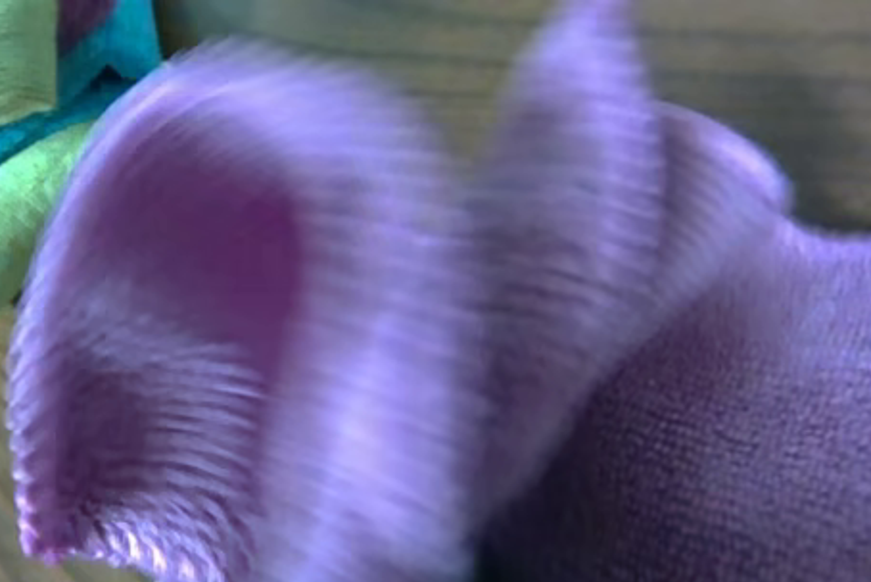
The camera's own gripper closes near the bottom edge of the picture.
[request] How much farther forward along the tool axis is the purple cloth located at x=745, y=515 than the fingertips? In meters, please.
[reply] Roughly 0.007m
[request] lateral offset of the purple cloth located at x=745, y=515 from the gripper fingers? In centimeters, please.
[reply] Right 6.4cm
